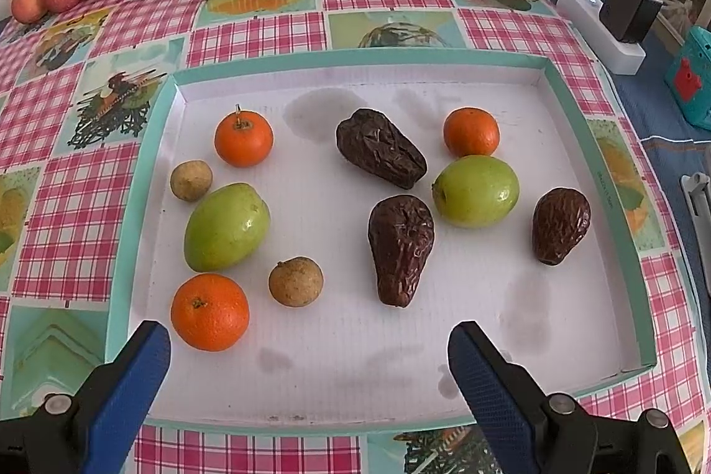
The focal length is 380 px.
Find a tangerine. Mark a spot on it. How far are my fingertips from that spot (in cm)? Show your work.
Where the fingertips would meet: at (309, 327), depth ≈ 12.9 cm
Tangerine: at (209, 310), depth ≈ 17.0 cm
Ahead = object depth − fingertip depth = 17.0 − 12.9 = 4.1 cm
Right of the fingertips ≈ -4.6 cm
Down from the fingertips ≈ 0.5 cm
Total distance = √(ahead² + right² + down²) = √(4.1² + (-4.6)² + 0.5²) = 6.2 cm
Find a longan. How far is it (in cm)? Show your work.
Pixel: (296, 282)
Opposite edges: (269, 290), (323, 275)
Size in the image = √((323 − 269)² + (290 − 275)²) = 56 px
True size ≈ 2.8 cm
Depth = focal length × true size ÷ size in the image = 380 × 2.8 ÷ 56 = 19.0 cm
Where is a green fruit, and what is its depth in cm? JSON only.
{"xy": [225, 226], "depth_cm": 18.8}
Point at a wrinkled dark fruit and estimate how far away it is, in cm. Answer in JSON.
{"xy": [400, 247], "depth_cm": 17.9}
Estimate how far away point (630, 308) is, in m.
0.161
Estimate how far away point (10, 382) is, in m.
0.188
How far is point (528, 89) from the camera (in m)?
0.253
